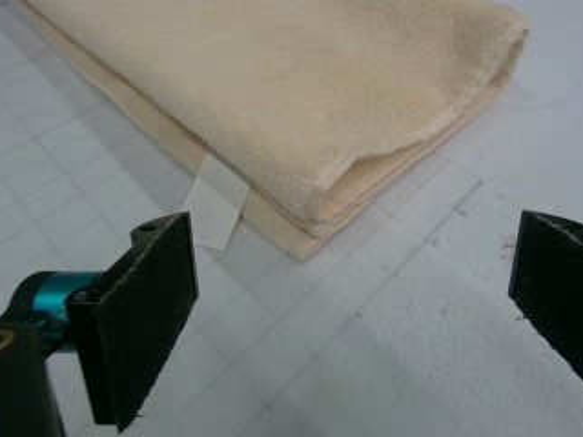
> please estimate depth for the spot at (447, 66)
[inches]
8.2 inches
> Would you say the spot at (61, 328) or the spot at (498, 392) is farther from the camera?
The spot at (498, 392)
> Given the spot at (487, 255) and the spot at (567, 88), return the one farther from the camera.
The spot at (567, 88)
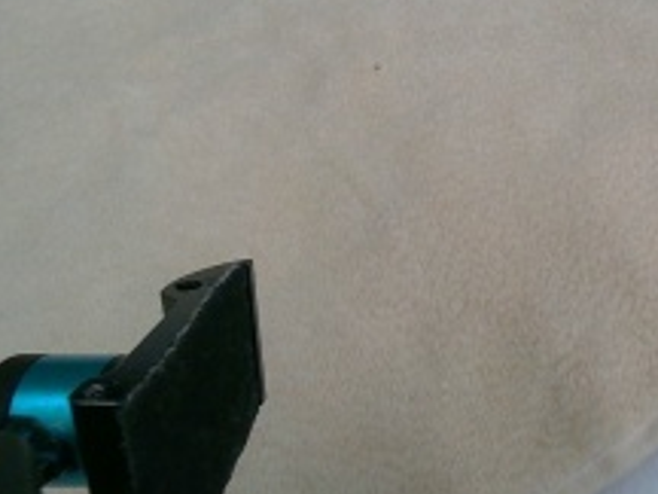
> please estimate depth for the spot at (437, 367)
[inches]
6.2 inches
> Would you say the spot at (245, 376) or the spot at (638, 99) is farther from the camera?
The spot at (638, 99)
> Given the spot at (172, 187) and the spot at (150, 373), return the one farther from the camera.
The spot at (172, 187)
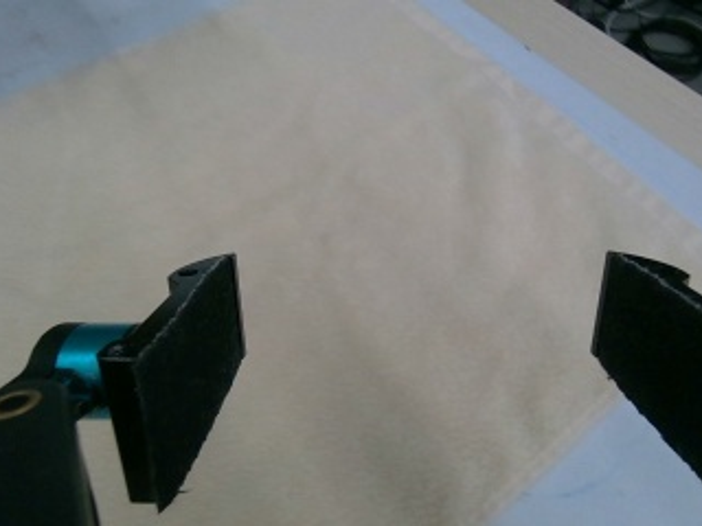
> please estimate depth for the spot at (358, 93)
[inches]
11.4 inches
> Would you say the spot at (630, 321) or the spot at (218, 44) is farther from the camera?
The spot at (218, 44)
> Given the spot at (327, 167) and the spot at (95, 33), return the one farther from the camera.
The spot at (95, 33)
